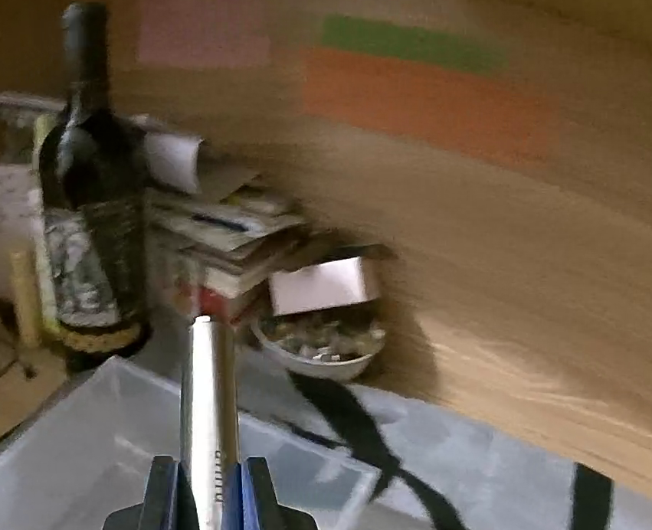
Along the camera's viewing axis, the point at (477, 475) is 12.3 in out.
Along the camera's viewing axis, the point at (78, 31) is 9.3 in out.
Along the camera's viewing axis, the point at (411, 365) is 16.8 in out.
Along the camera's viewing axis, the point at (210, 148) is 16.2 in out.
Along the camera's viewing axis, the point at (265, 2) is 14.4 in out.
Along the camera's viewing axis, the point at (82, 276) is 11.0 in out.
